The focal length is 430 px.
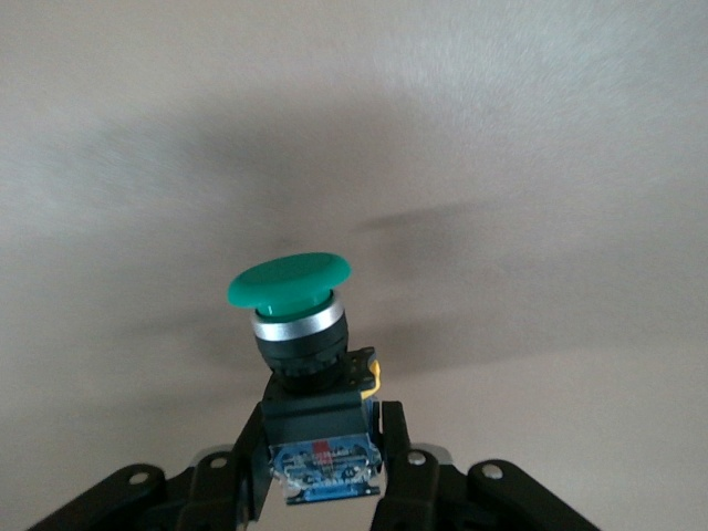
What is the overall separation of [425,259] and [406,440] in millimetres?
83

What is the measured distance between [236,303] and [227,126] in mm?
85

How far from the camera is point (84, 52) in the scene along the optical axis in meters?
0.169

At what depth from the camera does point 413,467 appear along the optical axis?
112 mm

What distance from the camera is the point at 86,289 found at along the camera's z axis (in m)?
0.208

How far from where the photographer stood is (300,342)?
127mm

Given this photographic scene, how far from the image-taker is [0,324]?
0.720 feet

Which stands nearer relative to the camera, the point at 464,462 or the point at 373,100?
the point at 373,100

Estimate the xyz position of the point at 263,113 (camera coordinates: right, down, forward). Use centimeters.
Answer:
(-3.7, -6.2, 17.2)

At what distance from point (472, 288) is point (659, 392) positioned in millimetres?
106

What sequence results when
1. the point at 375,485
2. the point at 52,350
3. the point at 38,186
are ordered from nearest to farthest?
the point at 375,485 → the point at 38,186 → the point at 52,350

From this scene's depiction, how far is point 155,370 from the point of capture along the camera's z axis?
222mm

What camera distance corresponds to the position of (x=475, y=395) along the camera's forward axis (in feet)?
0.695

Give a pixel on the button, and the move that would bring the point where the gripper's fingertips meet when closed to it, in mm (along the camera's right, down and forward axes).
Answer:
(293,304), offset (-8, -49, -36)

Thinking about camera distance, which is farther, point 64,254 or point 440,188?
point 64,254

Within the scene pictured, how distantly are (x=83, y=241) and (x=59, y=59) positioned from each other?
3.05 inches

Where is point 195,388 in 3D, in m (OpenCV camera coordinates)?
(-0.085, 0.064, 0.224)

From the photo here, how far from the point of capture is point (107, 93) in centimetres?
17.4
